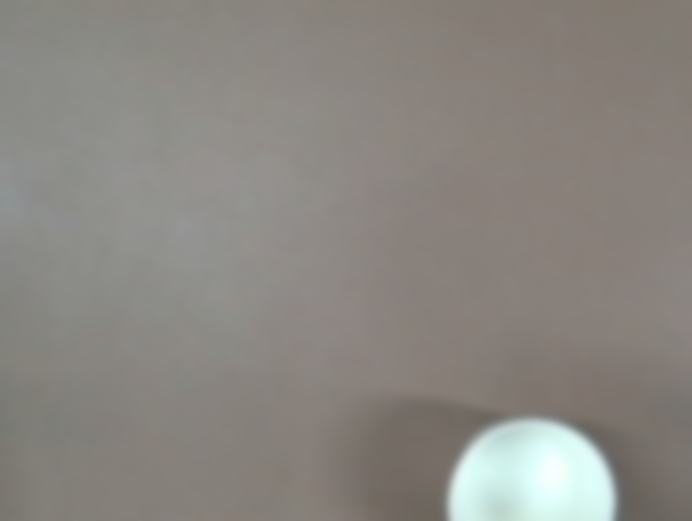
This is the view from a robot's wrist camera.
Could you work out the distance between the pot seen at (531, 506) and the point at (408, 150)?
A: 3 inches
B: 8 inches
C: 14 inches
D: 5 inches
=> B
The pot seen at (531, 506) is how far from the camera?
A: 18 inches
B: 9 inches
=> A
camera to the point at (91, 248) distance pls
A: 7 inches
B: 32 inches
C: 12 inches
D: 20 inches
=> D
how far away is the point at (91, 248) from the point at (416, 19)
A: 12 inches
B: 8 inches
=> B
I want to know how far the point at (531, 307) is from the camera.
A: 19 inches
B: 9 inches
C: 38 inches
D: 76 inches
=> A
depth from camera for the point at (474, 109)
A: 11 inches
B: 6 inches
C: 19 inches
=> C
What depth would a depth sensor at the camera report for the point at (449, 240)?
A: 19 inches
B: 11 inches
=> A
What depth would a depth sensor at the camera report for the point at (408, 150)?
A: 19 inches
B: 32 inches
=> A
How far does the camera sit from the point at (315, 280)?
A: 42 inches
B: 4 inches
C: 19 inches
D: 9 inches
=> C
